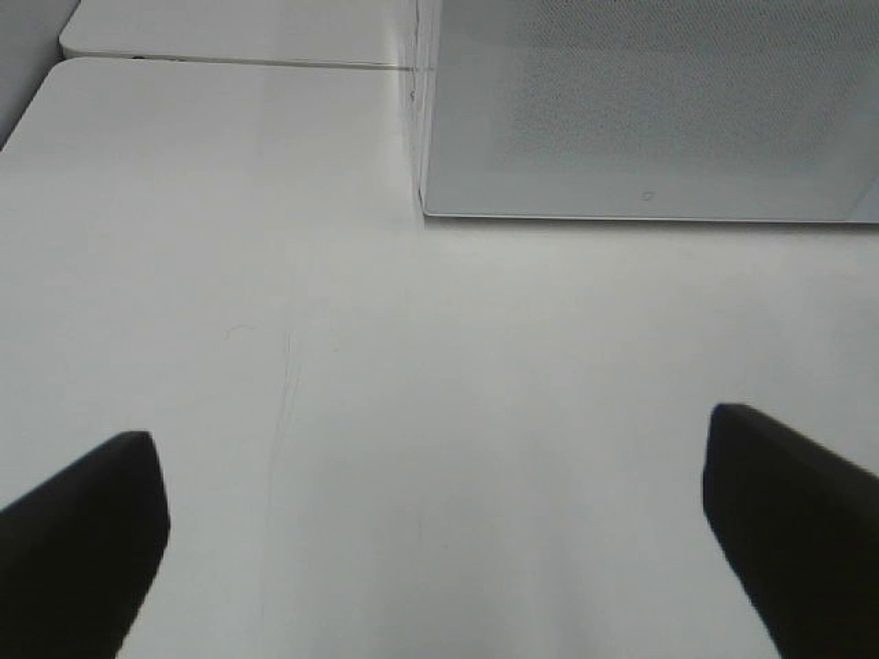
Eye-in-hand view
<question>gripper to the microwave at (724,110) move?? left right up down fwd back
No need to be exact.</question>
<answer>Right: 20 centimeters, up: 3 centimeters, forward: 38 centimeters</answer>
